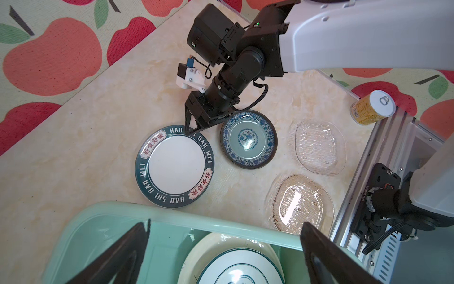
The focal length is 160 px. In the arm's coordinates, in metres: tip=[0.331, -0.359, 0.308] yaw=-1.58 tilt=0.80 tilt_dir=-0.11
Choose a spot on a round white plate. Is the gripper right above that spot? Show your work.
Round white plate: at (175, 166)
Spot straight below the gripper: (211, 205)
Gap right in the picture ≈ -0.089 m
Gap up in the picture ≈ 0.083 m
Picture right, in the arm's axes = (cos(yaw), sin(yaw)) = (cos(-1.58), sin(-1.58)) = (-0.009, -1.000)
Picture up, in the arm's axes = (-sin(yaw), cos(yaw)) = (1.000, -0.009)
Move = gap right * picture right + gap up * picture up = -0.089 * (-0.009, -1.000) + 0.083 * (1.000, -0.009) = (0.084, 0.088) m
Target = tip + move = (0.331, -0.359) + (0.084, 0.088) = (0.415, -0.271) m
Length of the move = sqrt(0.084^2 + 0.088^2) = 0.122 m
Lined up (within 0.02 m)? 0.122 >= 0.02, so no
